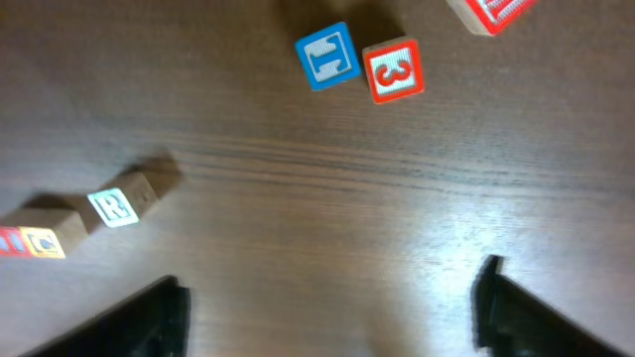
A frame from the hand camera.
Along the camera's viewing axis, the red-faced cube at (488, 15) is 0.17 metres out.
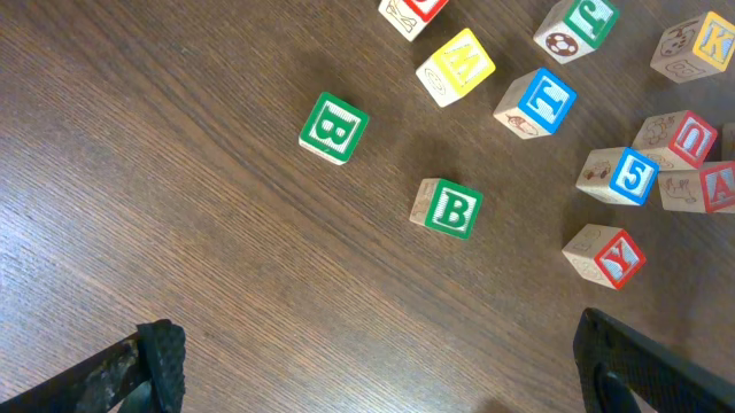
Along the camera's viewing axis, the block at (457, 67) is 0.22 metres out.
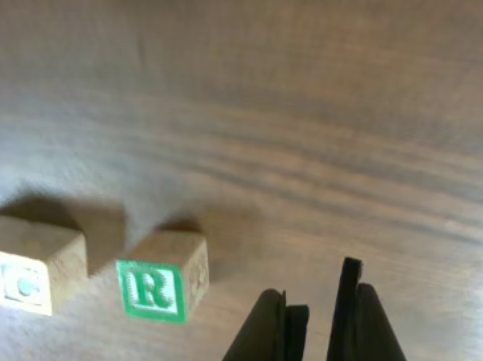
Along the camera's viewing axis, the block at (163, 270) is 0.19 metres out.
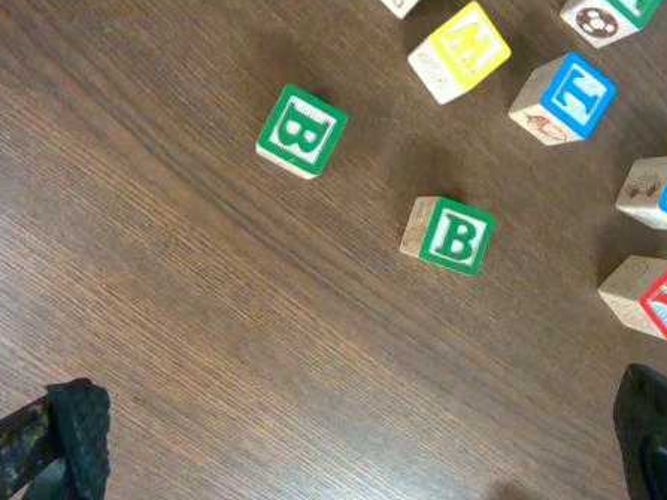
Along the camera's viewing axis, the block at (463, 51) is 0.22 metres out.
